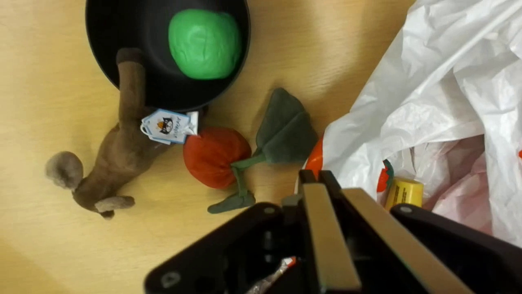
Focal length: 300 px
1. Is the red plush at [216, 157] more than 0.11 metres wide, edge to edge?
No.
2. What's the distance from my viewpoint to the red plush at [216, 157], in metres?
0.347 metres or so.
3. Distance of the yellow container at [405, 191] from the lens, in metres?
It's 0.379 metres away.
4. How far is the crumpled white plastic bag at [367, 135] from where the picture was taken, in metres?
Close to 0.277 metres.
